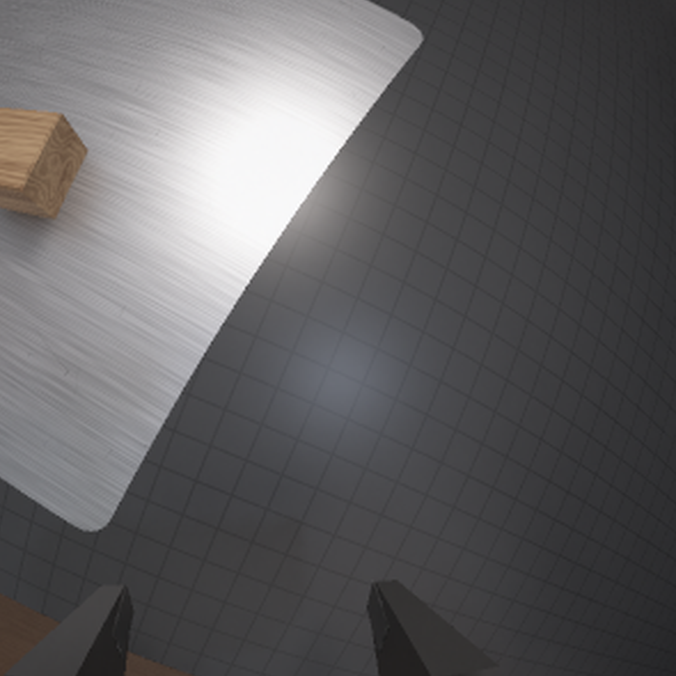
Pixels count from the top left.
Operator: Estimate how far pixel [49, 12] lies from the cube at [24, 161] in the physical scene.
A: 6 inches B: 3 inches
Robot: A
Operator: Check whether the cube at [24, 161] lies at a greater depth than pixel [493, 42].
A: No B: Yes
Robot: A
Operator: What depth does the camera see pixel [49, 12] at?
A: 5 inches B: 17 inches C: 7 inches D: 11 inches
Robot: C
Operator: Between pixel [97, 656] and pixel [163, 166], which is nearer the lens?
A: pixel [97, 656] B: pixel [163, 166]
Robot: A
